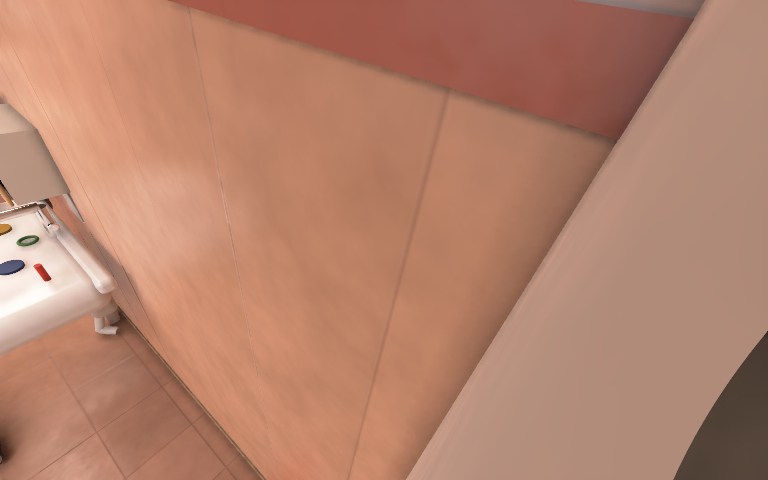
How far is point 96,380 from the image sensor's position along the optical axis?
1.721 metres

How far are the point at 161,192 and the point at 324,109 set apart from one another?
19.98 inches

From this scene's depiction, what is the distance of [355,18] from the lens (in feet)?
0.693

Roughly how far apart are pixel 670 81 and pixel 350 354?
420mm

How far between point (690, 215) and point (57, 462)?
2.306 m

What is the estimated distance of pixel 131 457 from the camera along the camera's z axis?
1485 mm

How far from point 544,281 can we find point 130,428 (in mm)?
2184

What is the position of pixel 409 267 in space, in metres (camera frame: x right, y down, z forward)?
(0.024, 0.026, 0.291)

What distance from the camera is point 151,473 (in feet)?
4.760

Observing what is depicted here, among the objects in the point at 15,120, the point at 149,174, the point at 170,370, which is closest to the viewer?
the point at 149,174

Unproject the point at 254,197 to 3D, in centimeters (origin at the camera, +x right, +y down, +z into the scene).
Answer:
(-16.7, -5.5, 40.4)

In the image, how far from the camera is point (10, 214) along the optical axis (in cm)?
114.3

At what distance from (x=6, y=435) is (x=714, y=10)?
2533 mm

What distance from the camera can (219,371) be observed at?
1.020m

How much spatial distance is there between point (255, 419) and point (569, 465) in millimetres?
1216

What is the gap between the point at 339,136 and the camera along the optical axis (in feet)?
0.893

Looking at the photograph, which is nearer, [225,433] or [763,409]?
[763,409]

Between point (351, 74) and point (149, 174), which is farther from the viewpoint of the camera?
point (149, 174)

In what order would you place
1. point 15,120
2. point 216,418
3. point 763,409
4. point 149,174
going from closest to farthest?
point 763,409, point 149,174, point 15,120, point 216,418

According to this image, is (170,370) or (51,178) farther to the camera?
(170,370)

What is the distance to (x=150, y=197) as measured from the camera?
0.660 m

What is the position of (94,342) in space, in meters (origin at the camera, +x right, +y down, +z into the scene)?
(-1.738, 0.616, 1.881)

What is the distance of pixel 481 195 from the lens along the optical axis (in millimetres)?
218
